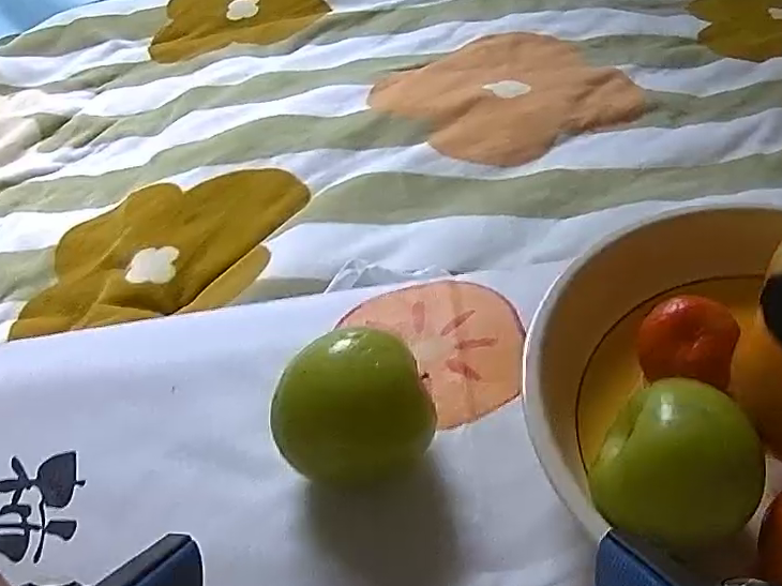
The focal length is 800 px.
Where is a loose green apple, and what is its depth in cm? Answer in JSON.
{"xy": [351, 404], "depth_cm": 25.7}
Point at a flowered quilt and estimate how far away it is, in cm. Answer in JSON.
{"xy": [414, 104], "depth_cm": 81.7}
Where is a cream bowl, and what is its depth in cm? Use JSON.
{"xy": [553, 361], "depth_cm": 27.6}
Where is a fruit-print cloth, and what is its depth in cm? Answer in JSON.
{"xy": [92, 436], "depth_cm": 31.3}
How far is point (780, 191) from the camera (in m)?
0.650
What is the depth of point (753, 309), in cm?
30.9
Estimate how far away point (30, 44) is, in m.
1.086
